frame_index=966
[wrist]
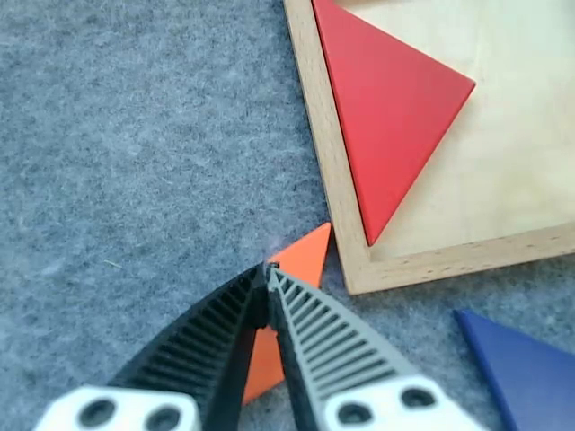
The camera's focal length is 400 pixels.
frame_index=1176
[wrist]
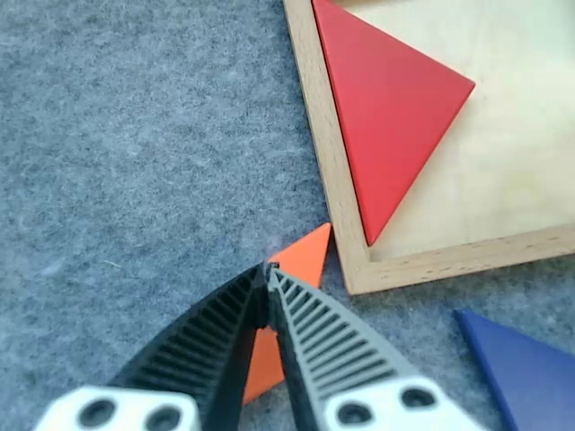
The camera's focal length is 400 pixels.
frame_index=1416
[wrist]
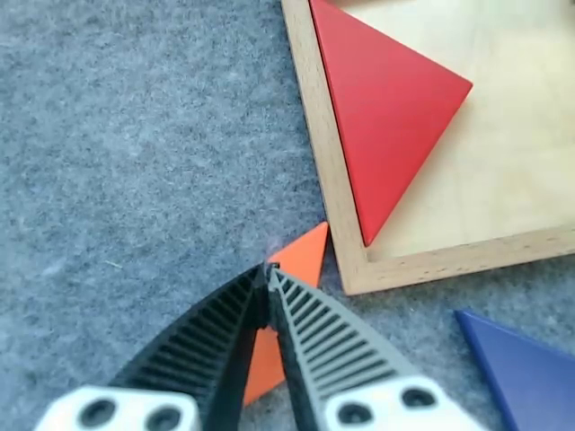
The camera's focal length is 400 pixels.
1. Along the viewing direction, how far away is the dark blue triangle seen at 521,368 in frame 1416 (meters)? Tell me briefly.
Somewhere near 0.125 m.
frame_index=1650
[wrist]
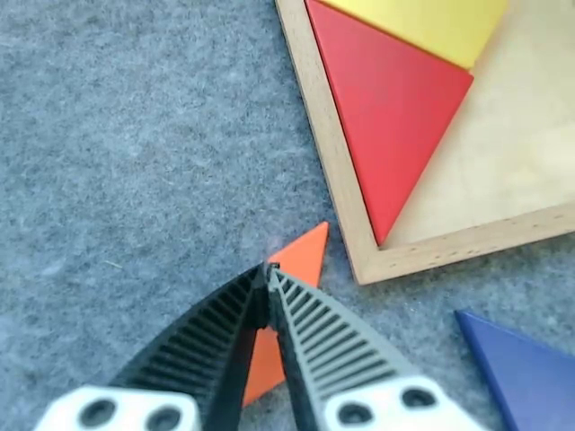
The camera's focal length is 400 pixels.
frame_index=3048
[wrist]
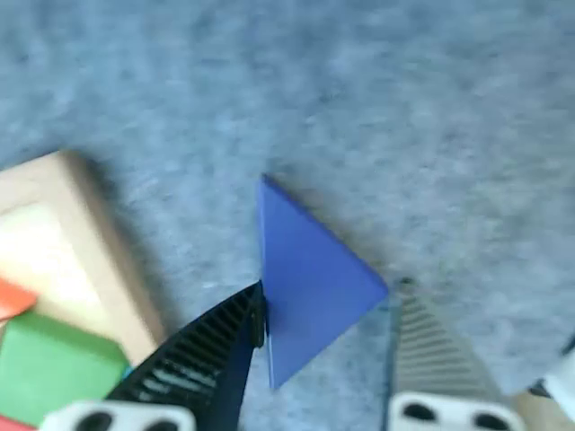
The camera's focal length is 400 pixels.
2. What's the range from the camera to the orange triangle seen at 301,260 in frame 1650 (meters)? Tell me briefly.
The camera is 0.136 m from the orange triangle seen at 301,260 in frame 1650.
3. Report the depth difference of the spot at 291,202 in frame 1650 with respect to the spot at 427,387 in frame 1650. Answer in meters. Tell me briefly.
About 0.072 m further away.
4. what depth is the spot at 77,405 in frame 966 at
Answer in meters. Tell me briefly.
Approximately 0.069 m.
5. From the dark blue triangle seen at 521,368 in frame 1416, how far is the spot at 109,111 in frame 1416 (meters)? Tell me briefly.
Straight line: 0.169 m.
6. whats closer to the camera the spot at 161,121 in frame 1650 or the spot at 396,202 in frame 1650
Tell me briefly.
It's the spot at 396,202 in frame 1650.
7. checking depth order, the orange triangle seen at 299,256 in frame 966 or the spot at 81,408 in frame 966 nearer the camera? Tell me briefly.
The spot at 81,408 in frame 966 is nearer the lens.
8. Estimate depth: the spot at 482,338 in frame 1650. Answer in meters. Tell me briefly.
Around 0.128 m.
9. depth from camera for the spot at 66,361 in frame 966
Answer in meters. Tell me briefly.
About 0.140 m from the camera.
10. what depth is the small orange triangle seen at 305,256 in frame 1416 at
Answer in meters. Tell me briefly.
About 0.135 m.
